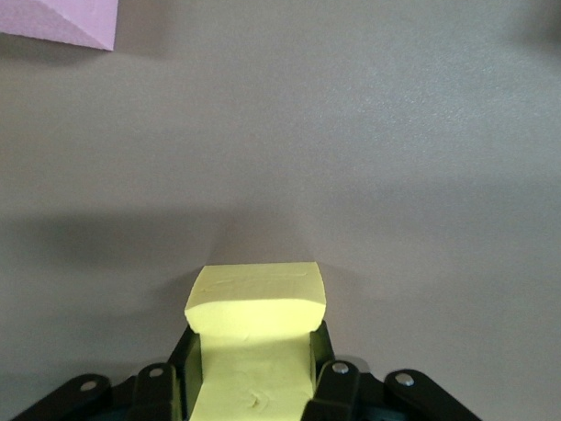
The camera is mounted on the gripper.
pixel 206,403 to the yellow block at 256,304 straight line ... 4.2 centimeters
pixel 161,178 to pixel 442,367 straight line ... 19.4 centimeters
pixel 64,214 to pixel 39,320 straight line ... 6.4 centimeters
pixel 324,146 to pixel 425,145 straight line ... 5.5 centimeters
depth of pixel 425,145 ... 19.2 centimeters
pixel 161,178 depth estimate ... 19.3 centimeters
